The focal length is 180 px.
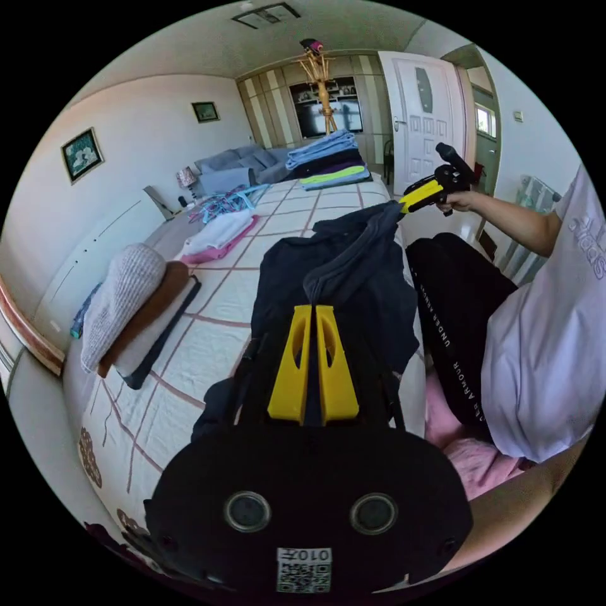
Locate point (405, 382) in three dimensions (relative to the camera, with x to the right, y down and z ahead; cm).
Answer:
(18.3, 13.3, 27.7)

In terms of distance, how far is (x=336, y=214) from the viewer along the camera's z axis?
2.164 ft

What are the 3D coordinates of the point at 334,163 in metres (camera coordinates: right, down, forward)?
(0.166, -0.824, 0.800)

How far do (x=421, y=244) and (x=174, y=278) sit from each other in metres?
0.803

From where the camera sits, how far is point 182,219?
134.9cm

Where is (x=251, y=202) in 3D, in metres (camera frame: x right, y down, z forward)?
(-0.353, -0.699, 1.018)

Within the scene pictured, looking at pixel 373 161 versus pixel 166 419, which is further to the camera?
pixel 373 161

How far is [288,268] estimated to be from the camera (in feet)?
1.574

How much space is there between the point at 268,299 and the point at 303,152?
936mm

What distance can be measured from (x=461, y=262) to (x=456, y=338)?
274 mm

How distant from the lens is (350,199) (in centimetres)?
73.7

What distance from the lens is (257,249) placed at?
609 millimetres

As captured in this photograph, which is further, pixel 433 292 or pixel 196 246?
pixel 196 246

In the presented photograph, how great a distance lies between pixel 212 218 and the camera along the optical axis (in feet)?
3.158

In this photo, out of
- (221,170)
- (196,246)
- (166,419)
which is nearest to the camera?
(166,419)

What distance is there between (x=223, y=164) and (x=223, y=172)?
0.607m

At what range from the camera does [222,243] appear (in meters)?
0.623

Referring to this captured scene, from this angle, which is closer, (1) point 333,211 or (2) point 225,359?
(2) point 225,359

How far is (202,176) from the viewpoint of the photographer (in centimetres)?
187.2

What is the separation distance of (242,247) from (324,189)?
637mm

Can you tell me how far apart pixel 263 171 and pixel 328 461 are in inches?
134.42

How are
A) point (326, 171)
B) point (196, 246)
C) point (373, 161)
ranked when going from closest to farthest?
1. point (196, 246)
2. point (326, 171)
3. point (373, 161)

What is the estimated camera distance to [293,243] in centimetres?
52.2
